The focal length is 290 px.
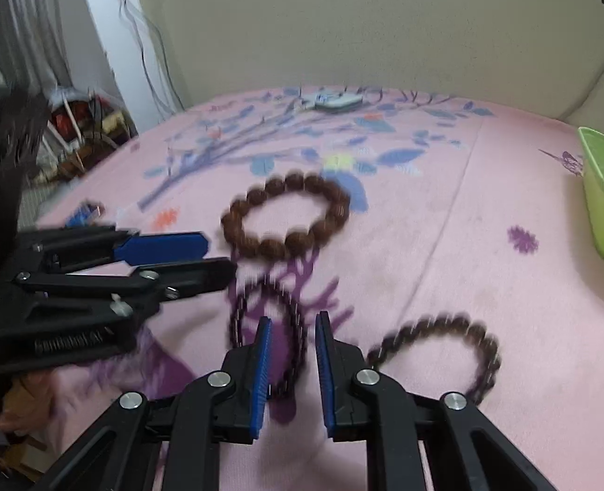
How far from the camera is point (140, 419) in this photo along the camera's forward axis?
56mm

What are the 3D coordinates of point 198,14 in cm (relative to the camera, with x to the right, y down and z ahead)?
(-22.5, -52.1, 45.8)

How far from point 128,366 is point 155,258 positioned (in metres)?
0.072

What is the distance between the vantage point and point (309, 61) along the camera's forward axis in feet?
1.484

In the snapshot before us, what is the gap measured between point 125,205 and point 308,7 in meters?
0.430

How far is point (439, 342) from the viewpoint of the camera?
12.1 cm

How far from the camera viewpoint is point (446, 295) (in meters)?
0.139

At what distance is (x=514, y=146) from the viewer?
24.6 cm

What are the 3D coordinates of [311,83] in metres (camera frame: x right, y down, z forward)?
(0.020, -0.312, 0.491)

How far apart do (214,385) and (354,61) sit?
1.658 feet

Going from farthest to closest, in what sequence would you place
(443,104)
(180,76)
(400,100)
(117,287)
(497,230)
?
(180,76)
(400,100)
(443,104)
(497,230)
(117,287)

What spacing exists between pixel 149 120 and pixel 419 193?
0.756 metres

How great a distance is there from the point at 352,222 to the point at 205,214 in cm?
12.7

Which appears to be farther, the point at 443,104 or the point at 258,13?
the point at 258,13

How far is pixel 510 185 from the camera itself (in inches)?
7.67

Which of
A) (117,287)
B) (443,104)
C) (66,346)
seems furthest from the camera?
(443,104)

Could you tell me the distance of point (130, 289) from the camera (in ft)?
0.317

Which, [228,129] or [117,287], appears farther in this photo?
[228,129]

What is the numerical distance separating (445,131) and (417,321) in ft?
0.829

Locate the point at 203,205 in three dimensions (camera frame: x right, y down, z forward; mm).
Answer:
(-90, -37, 249)

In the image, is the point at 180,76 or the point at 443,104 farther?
the point at 180,76

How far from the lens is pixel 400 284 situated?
0.492 feet

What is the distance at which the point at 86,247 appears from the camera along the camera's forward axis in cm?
13.1
